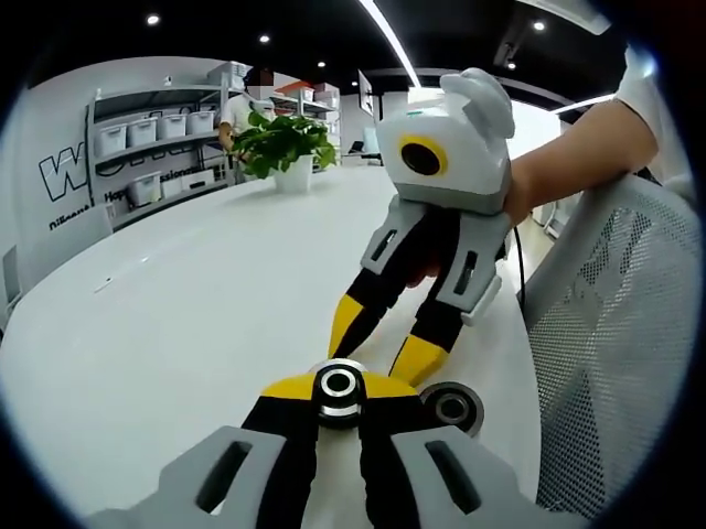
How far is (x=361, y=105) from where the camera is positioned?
5.213ft

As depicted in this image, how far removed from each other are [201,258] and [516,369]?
423 millimetres

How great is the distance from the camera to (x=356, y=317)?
148mm

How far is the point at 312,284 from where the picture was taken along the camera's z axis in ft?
0.823

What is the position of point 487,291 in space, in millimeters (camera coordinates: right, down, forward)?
(74, 12, 109)

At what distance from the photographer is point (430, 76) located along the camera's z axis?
3.638 metres

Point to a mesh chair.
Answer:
(618,331)

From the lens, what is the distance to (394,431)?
0.062 meters

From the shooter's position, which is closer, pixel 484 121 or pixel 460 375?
pixel 484 121

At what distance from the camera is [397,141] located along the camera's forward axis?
11.2cm

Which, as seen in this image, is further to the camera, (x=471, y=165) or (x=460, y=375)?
(x=460, y=375)

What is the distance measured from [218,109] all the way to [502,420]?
3.069 meters

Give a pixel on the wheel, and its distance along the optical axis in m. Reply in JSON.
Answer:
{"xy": [339, 384], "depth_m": 0.123}

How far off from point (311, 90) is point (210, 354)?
4.230 meters

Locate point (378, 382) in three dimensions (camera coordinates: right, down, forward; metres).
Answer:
(0.013, 0.051, 0.095)

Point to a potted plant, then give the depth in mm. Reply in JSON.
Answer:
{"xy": [281, 150], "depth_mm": 657}

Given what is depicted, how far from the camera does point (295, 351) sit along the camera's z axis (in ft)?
0.553

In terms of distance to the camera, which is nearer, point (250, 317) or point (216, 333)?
point (216, 333)

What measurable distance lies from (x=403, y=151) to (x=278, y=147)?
2.211 ft

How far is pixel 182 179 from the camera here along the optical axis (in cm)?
180.5
